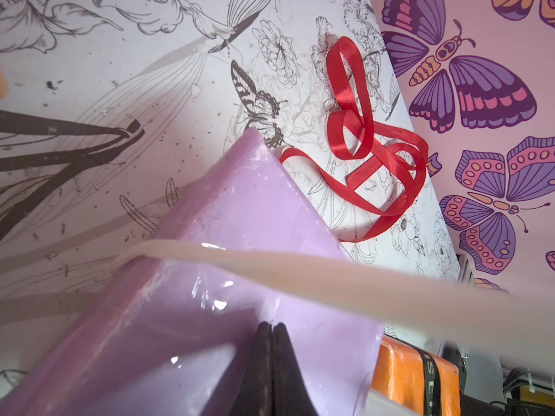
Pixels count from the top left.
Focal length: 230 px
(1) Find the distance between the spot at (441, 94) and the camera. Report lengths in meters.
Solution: Looks like 0.435 meters.
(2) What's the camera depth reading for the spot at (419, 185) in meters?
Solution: About 0.371 meters.
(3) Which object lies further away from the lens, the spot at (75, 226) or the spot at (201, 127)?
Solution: I'd go with the spot at (201, 127).
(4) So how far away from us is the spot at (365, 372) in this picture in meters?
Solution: The spot at (365, 372) sits about 0.135 meters away.
